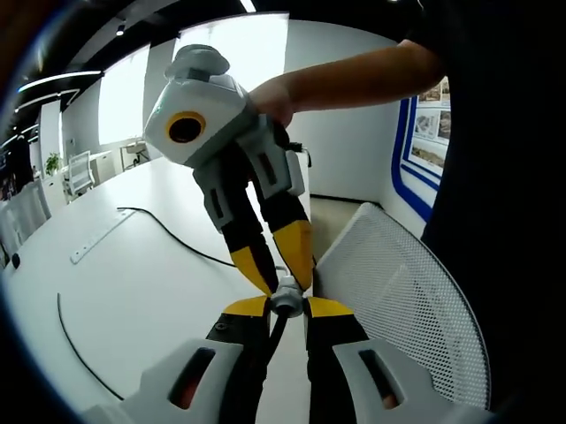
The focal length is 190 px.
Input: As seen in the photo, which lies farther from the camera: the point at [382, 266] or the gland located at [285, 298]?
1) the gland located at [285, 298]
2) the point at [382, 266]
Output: 2
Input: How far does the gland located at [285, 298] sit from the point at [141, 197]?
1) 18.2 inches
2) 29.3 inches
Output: 2
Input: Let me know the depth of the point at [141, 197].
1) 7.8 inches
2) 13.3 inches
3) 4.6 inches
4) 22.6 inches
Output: 4
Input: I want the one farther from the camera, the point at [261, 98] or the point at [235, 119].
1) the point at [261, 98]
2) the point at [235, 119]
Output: 1
